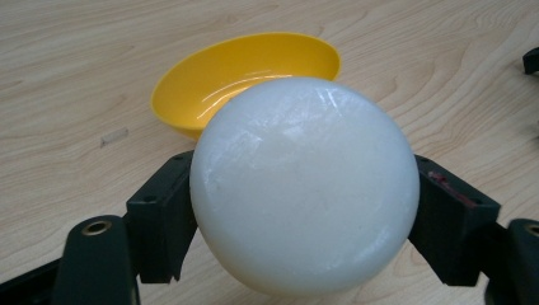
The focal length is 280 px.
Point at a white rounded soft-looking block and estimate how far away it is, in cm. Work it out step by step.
Pixel: (305, 179)
Edge pixels: (191, 186), (418, 186)
Size in pixels = 418 - 191 = 227 px
Real size: about 6.3 cm
Depth = focal length * real size / size in pixels = 280 * 6.3 / 227 = 7.8 cm
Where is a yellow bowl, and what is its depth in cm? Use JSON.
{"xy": [252, 60], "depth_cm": 20.6}
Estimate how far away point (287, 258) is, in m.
0.067
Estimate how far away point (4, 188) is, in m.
0.188
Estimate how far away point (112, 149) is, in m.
0.208
